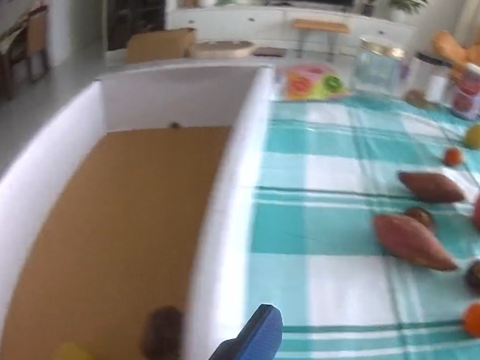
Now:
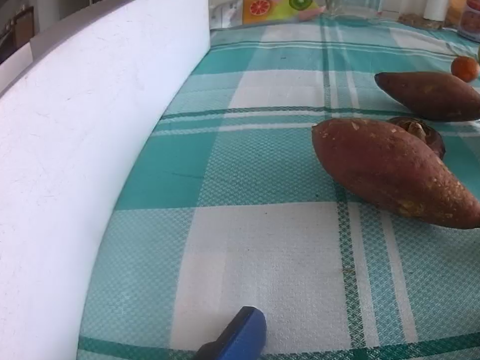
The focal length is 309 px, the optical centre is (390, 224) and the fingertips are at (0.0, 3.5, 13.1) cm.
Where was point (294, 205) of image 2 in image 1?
[362, 257]
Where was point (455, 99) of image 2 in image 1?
[445, 193]
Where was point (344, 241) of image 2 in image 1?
[388, 275]
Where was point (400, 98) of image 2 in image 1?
[413, 190]
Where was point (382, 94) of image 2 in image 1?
[401, 185]
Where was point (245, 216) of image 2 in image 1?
[337, 261]
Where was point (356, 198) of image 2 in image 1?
[392, 254]
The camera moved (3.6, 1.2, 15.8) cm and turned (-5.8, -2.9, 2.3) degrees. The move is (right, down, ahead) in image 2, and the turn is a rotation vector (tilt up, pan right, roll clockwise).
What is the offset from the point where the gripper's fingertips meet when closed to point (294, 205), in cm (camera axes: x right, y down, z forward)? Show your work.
Match in image 1: (362, 257)
Lens distortion: small
With the camera's turn undone = (362, 257) rotated by (5.8, 2.9, -2.3) degrees = (379, 226)
Shift in x = 379 - 294 = 85 px
Pixels from centre = 379 - 390 = -11 px
Depth = (focal length × move right - pixels from centre × move ahead) / shift = (309 × 3.6 - (-11) × 15.8) / 85 = (1112.4 - (-173.8)) / 85 = 1286.2 / 85 = 15.1 cm
Right of the camera ≈ -4.9 cm
Down from the camera ≈ -1.0 cm
From the fingertips = (right, down, depth) - fingertips = (-4.9, -1.0, 15.1) - (0.0, 3.5, 13.1) = (-4.9, -4.5, 2.0) cm
If I closed now, would that point be between the fingertips? no
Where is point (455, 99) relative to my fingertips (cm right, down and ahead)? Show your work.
Match in image 1: (445, 193)
Lens distortion: too large to triangulate
Depth ≈ 21.3 cm
Right of the camera ≈ 4.8 cm
Down from the camera ≈ -9.3 cm
From the fingertips = (right, down, depth) - fingertips = (4.8, -9.3, 21.3) - (0.0, 3.5, 13.1) = (4.8, -12.8, 8.2) cm
If I closed now, would that point be between the fingertips? no
